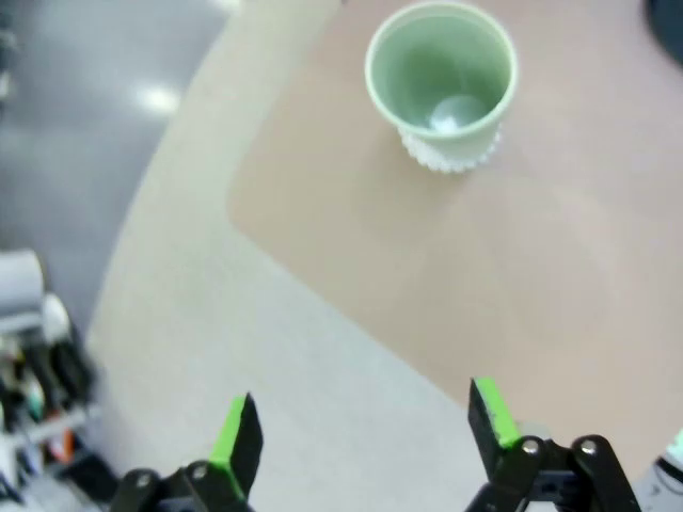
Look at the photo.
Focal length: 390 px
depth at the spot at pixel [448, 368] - 36.8 cm.
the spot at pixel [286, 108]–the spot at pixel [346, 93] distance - 7.1 cm.
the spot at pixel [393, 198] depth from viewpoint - 37.1 cm.
